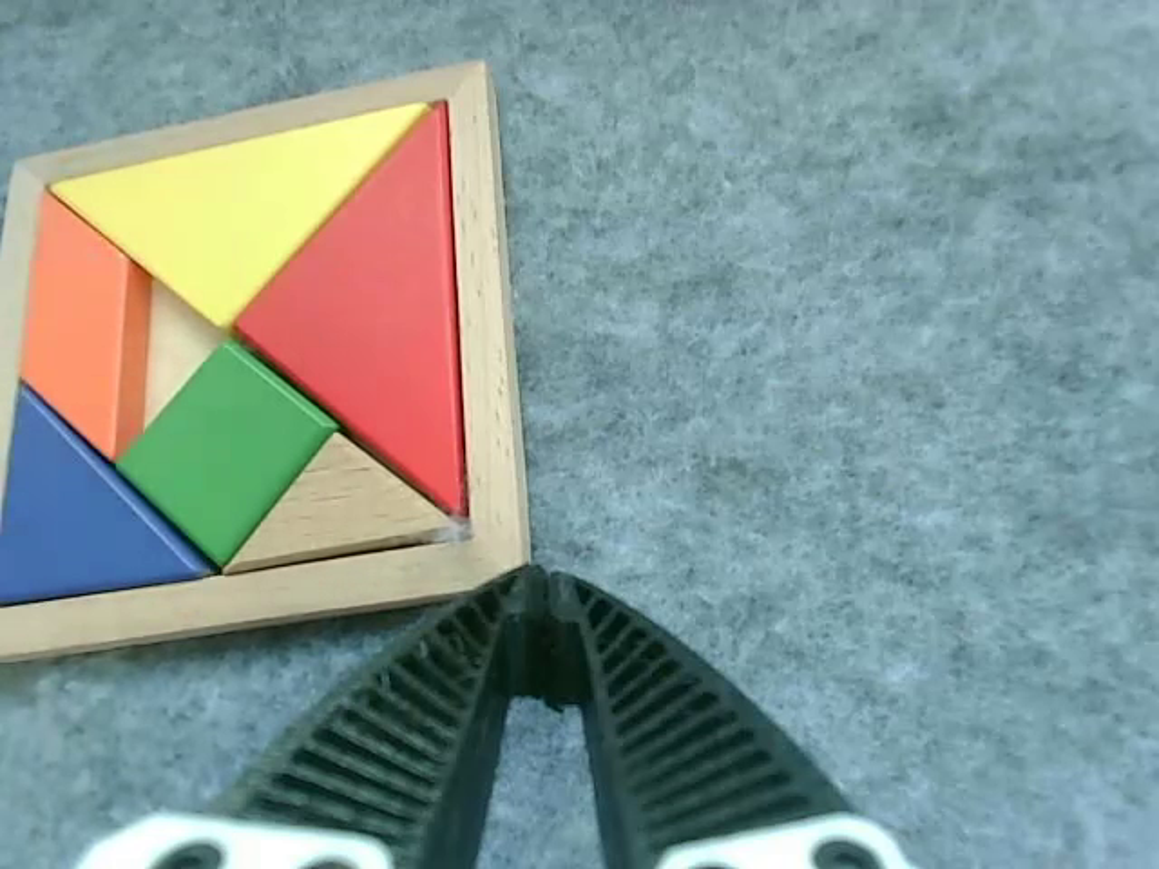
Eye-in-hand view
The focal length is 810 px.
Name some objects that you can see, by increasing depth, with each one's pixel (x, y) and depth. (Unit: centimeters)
yellow triangle block: [343, 502], 15.2 cm
green square block: [236, 435], 16.1 cm
blue triangle block: [71, 524], 16.2 cm
red triangle block: [363, 317], 16.4 cm
wooden puzzle tray: [258, 366], 16.5 cm
orange parallelogram block: [86, 335], 17.4 cm
yellow triangle block: [212, 225], 17.7 cm

